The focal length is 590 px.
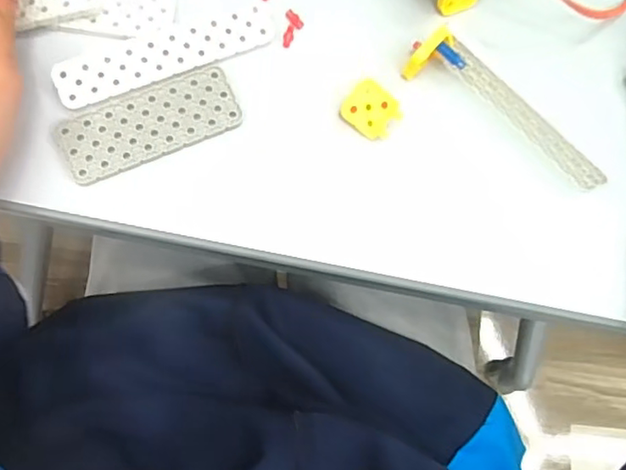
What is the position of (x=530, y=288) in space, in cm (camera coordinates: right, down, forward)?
(12.6, 3.4, 36.6)

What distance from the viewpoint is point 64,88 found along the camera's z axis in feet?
1.053

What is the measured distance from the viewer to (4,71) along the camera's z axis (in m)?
0.273

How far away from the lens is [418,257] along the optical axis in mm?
362

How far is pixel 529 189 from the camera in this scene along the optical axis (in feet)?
1.226

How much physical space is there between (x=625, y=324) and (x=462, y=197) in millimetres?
119

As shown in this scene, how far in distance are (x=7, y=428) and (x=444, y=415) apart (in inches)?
12.91

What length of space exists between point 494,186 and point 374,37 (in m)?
0.112

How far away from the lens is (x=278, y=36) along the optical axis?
13.91 inches

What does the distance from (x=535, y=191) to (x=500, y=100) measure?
5.8 cm

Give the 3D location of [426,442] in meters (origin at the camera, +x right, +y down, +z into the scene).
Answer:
(0.082, 0.156, 0.442)

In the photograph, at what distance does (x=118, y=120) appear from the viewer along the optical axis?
32.5cm

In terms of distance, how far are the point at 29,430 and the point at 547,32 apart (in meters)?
0.438

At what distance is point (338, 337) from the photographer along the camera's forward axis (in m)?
0.437

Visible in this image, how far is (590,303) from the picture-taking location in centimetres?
36.5

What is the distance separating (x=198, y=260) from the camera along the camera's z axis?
460 mm

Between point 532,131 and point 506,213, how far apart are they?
4.8 centimetres

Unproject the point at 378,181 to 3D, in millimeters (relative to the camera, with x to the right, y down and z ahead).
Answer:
(36, -30, 359)
